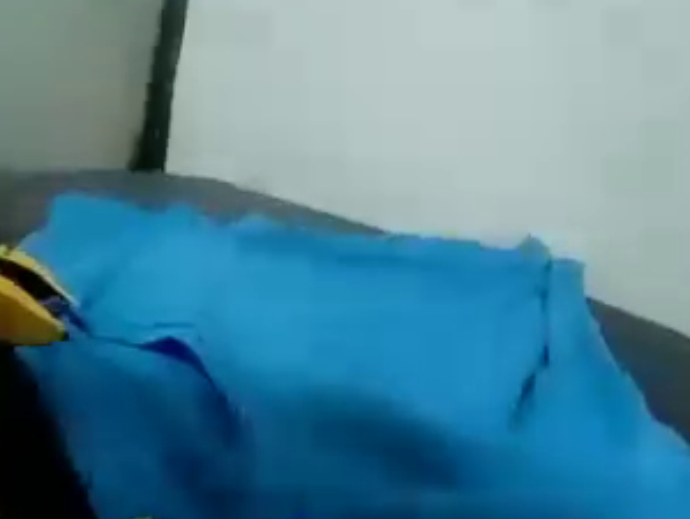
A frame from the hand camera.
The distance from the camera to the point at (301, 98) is 36 inches.
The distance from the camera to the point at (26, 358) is 7 inches.
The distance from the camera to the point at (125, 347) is 8 inches.
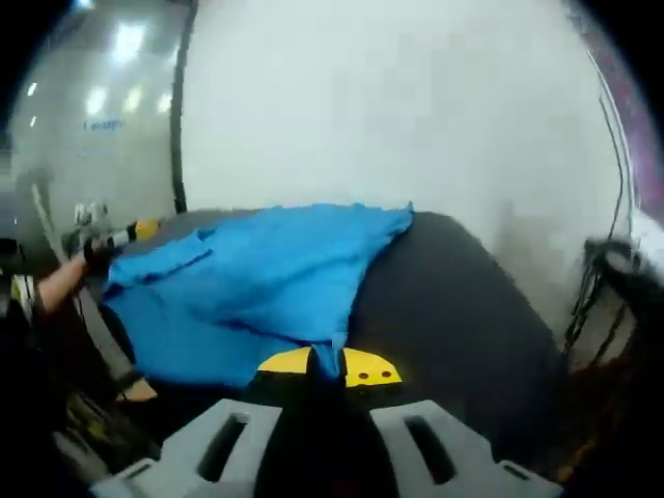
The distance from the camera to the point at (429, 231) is 17 inches.
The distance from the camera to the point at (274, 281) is 9 inches.
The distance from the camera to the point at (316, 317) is 6 inches.
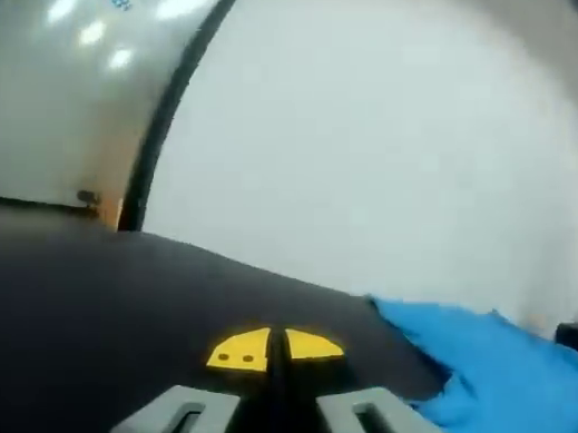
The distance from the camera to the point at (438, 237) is 15 inches.
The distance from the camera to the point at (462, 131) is 15 inches.
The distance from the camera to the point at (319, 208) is 16 inches.
